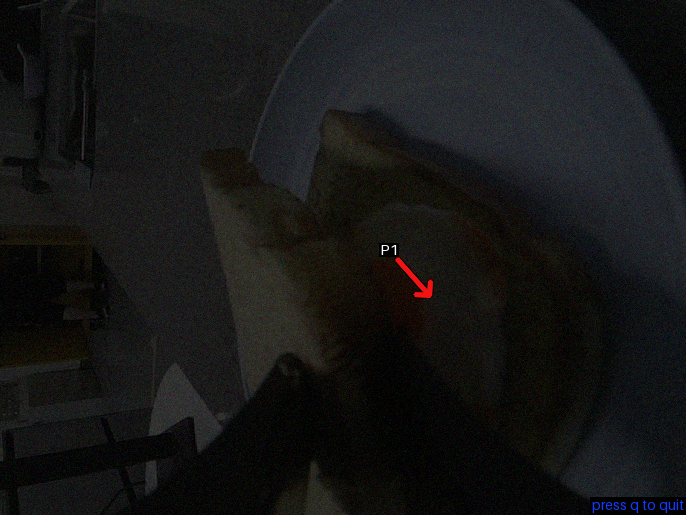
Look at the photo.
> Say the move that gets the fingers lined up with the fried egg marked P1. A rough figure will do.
right: 21 millimetres / up: 8 millimetres
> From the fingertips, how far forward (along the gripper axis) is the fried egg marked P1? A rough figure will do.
about 32 millimetres
